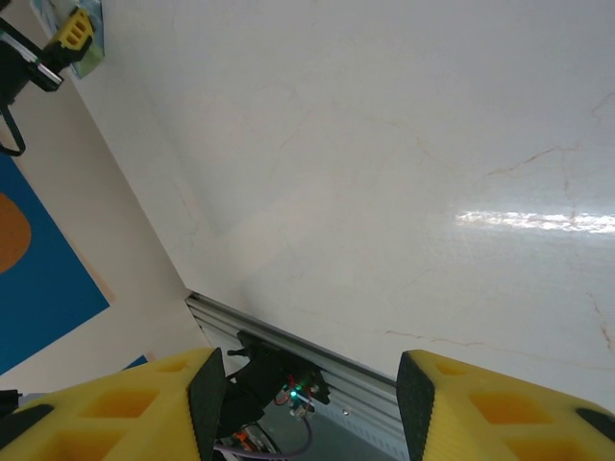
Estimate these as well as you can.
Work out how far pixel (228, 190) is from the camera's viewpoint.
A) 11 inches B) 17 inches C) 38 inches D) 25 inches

B) 17 inches

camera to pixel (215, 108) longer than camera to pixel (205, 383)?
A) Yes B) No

A) Yes

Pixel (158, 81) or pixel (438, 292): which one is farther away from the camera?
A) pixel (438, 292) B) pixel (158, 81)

B) pixel (158, 81)

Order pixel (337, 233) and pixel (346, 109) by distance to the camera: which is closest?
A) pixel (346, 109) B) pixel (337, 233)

A) pixel (346, 109)

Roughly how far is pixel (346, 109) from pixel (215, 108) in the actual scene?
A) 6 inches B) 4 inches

A) 6 inches

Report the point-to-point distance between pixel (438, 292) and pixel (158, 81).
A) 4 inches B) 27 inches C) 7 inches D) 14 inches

D) 14 inches

